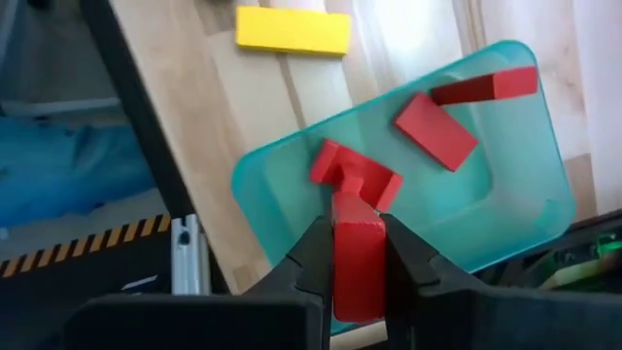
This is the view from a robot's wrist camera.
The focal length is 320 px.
(1) For this image, determine the depth of the green tray near <505, 208>. (Unit: cm) A rough figure will do. Use a full sentence.
Solution: The distance between the camera and the green tray near <505, 208> comes out to 25 cm.
(2) How far is the red block near <359, 255> from where the picture was taken in cm? A rough figure will do. Use a full sentence.
Solution: Seen from the camera, the red block near <359, 255> lies at a depth of 8 cm.
(3) How far is pixel <435, 55> from where the picture was taken in cm? A rough figure will do. Use a full sentence.
Solution: From the viewpoint of this photo, pixel <435, 55> is 23 cm away.
(4) Determine whether pixel <168, 56> is positioned at a distance of less than 10 cm from the camera.
Solution: No.
(5) Depth reading at pixel <340, 287> in cm? A rough figure will do. Use a full sentence.
Solution: Pixel <340, 287> is at a depth of 8 cm.
(6) Which sits closer to the camera, pixel <281, 221> or pixel <235, 323>, in this frame? Use a full sentence.
Solution: Between pixel <281, 221> and pixel <235, 323>, the lens is nearest to pixel <235, 323>.
